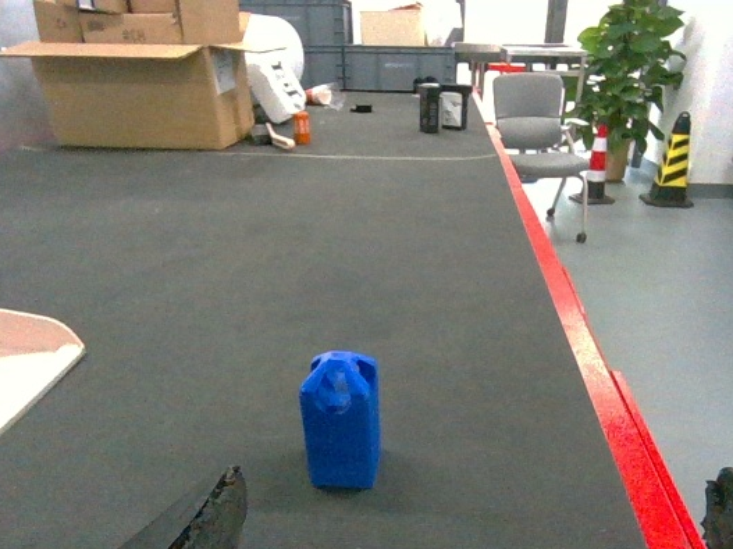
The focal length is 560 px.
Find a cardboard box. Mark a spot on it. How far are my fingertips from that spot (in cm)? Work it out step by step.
Where the fingertips would meet: at (467, 472), depth ≈ 10.1 cm
Cardboard box: at (102, 28), depth ≈ 136.3 cm
Ahead = object depth - fingertip depth = 136.3 - 10.1 = 126.2 cm
Right of the fingertips ≈ -78.4 cm
Down from the fingertips ≈ -80.7 cm
Straight-line distance = sqrt(ahead^2 + right^2 + down^2) = sqrt(126.2^2 + (-78.4)^2 + (-80.7)^2) = 169.1 cm
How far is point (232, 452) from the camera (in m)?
0.434
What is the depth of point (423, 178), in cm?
123.7
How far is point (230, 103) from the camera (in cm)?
152.8
